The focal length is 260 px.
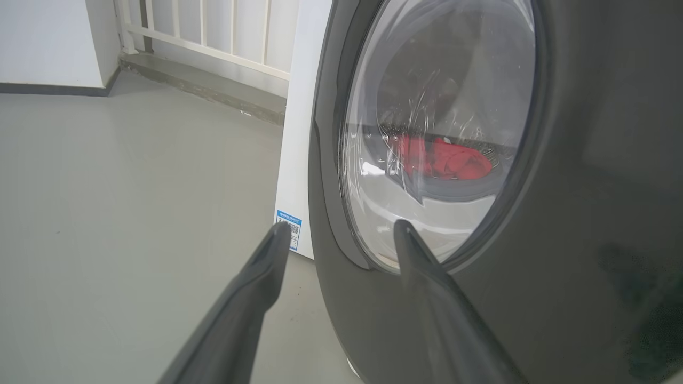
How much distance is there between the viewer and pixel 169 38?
3.576 feet

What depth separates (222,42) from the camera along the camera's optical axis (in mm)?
1063

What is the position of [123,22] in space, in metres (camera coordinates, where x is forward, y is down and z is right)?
(1.061, -0.795, -0.959)

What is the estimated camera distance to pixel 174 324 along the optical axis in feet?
1.62

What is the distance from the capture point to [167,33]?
1.09 metres

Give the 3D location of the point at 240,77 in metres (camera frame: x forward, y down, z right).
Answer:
(1.177, -0.586, -0.471)

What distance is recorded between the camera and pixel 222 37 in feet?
3.45

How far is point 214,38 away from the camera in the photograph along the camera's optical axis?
3.480 ft

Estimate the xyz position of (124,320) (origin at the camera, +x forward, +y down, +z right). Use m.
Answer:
(0.468, 0.220, -0.413)

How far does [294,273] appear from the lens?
26.73 inches

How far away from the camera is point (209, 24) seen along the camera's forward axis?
1.03 m

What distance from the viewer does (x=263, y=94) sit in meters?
1.18
